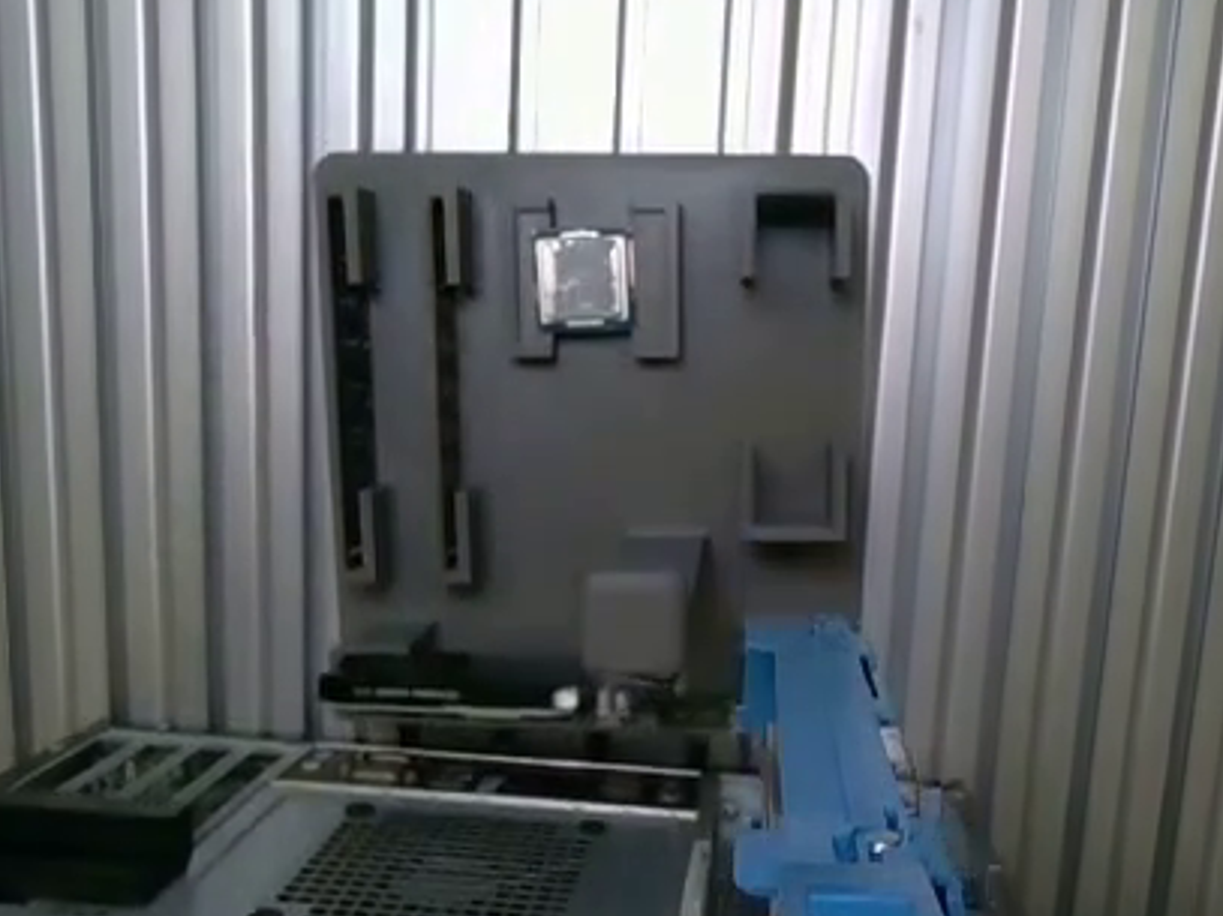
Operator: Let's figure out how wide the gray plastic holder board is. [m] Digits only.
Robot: 0.199
